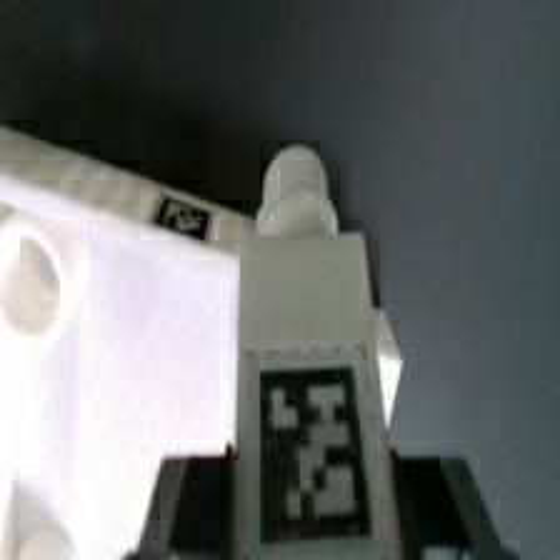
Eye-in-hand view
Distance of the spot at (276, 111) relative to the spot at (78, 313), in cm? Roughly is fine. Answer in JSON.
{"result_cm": 11}

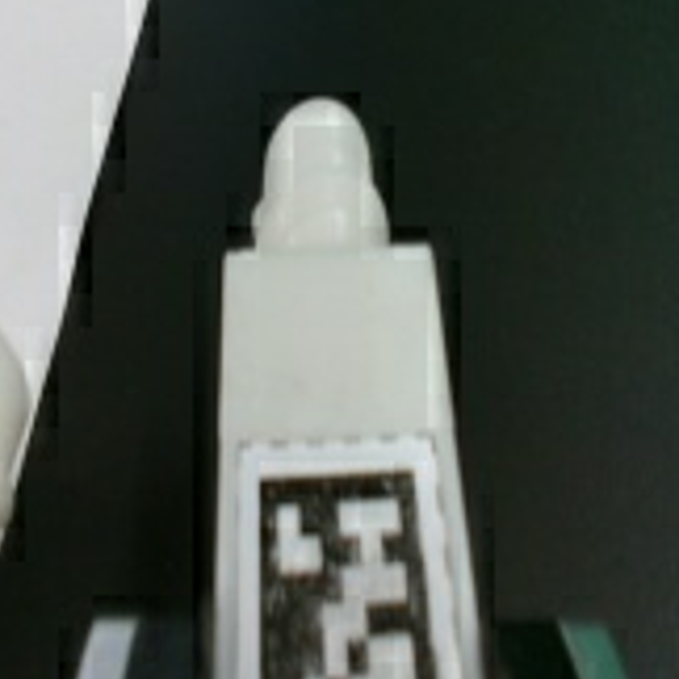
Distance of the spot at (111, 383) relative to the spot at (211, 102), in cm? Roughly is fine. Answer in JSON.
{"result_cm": 5}

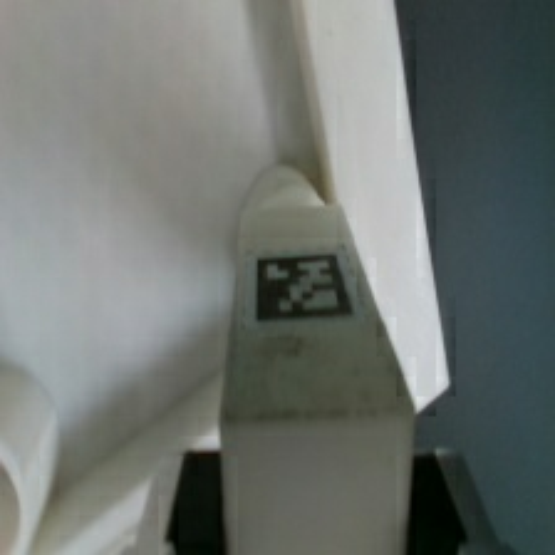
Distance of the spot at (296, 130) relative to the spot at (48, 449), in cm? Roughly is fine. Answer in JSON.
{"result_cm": 11}

